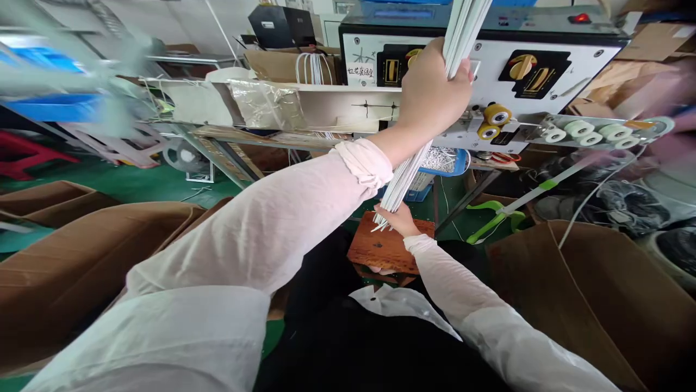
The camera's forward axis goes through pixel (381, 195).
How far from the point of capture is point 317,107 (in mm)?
397

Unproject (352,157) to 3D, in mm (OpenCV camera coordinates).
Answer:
(-24, -42, 144)

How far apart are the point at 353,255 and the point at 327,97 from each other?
0.552 metres

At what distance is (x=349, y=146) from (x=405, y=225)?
0.308 metres

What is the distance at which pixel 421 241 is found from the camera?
0.370 m

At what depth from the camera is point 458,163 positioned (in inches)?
18.28

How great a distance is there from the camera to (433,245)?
1.221 feet

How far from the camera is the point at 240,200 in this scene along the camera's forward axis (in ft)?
0.429

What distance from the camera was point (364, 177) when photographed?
0.151 metres

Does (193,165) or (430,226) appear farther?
(193,165)

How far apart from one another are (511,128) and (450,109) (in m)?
0.255

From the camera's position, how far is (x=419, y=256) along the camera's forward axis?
0.378m

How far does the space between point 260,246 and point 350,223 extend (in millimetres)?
492

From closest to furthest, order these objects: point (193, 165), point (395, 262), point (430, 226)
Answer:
1. point (395, 262)
2. point (430, 226)
3. point (193, 165)

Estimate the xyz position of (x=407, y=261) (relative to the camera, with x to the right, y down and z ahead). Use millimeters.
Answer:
(80, 270, 529)

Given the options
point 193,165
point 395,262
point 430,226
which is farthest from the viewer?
point 193,165

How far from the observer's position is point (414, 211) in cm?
156.9

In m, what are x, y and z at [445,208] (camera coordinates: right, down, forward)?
(0.526, 0.148, 1.409)

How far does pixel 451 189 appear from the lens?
1.561 meters

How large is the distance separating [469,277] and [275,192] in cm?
36.0

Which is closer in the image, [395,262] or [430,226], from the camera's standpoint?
[395,262]

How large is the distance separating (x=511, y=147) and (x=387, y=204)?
0.358 m
